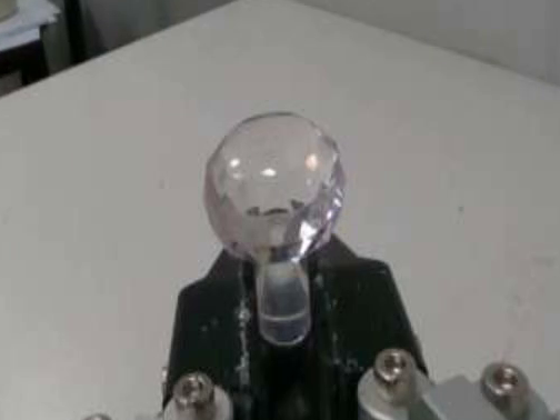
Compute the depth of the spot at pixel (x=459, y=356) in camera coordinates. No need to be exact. It's roughly 21 centimeters from the lens.
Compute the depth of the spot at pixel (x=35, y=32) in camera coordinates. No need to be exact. It's roughly 67 centimeters from the lens.
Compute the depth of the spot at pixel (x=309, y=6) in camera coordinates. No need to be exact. It's roughly 50 centimeters from the lens.
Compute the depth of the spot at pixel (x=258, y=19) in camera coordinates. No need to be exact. It's roughly 48 centimeters from the lens.
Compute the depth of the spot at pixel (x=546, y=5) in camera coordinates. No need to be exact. It's roughly 36 centimeters from the lens.
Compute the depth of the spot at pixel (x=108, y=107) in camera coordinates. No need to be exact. It's roughly 39 centimeters from the lens.
